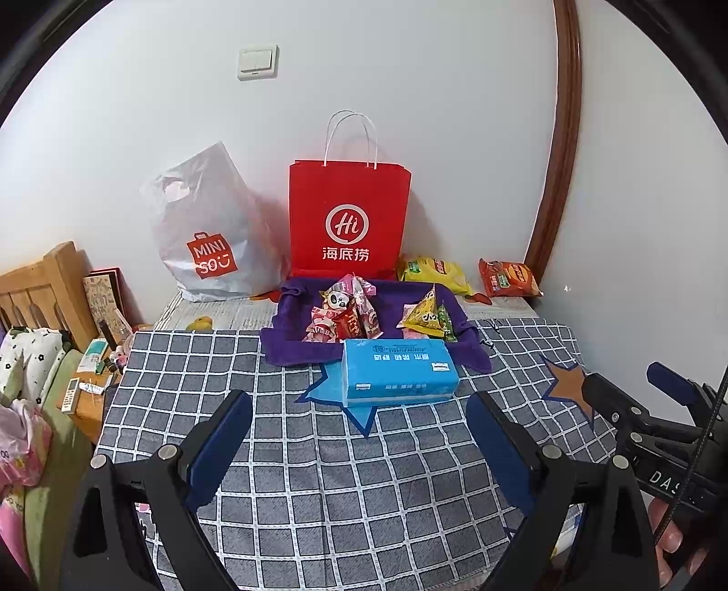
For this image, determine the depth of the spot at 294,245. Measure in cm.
54.3 cm

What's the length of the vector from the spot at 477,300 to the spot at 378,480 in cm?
50.0 cm

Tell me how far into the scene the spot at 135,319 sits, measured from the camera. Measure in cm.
70.7 cm

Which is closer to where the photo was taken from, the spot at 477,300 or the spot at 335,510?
the spot at 335,510

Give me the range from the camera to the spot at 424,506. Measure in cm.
26.2 cm

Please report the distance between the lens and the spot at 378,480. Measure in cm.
28.4 cm

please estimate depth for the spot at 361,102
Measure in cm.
47.3 cm

